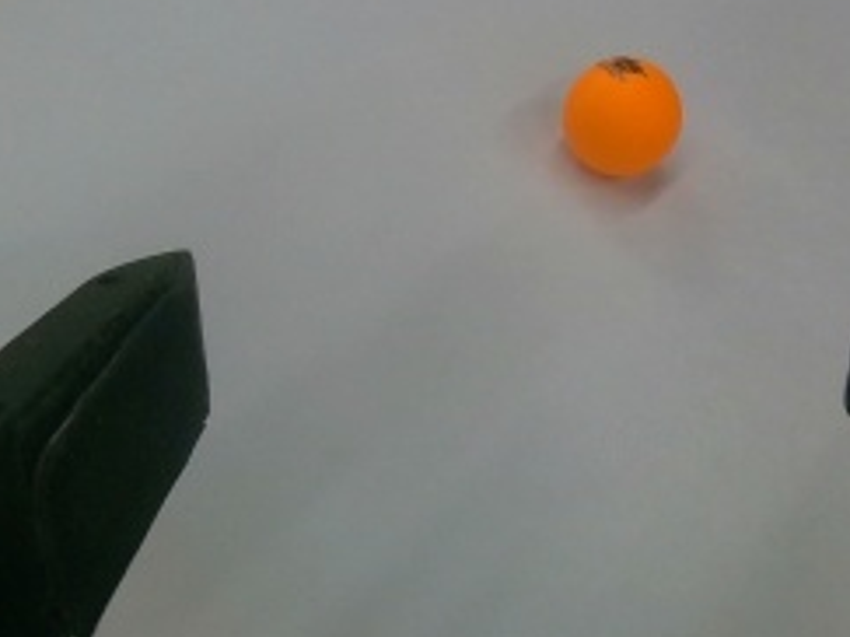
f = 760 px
The estimated width of the orange ball is 0.037 metres.
Looking through the camera, the orange ball is about 0.243 metres away.
